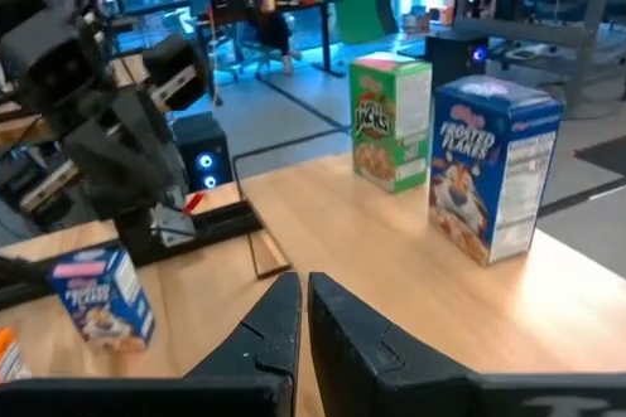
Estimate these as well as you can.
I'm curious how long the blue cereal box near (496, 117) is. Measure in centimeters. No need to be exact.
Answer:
13
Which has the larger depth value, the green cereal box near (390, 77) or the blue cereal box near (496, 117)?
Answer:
green cereal box
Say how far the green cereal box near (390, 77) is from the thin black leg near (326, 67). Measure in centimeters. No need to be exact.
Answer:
459
